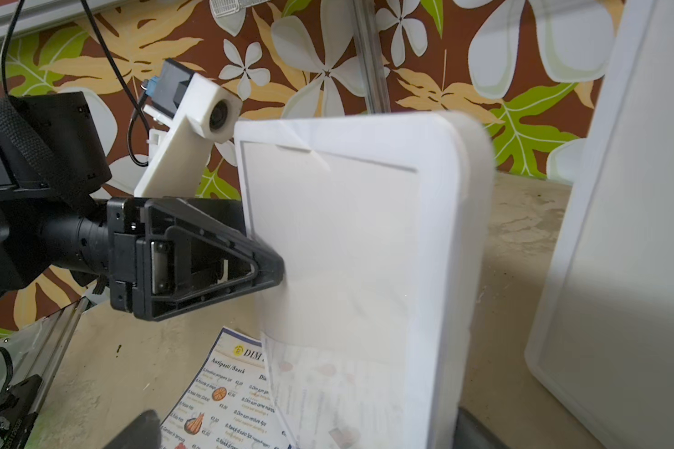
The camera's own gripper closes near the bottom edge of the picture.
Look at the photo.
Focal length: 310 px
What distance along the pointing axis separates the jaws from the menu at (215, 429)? 11.9 cm
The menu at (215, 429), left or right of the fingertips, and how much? left by 7.9 cm
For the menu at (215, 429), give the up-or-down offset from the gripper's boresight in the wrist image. down by 17.1 cm
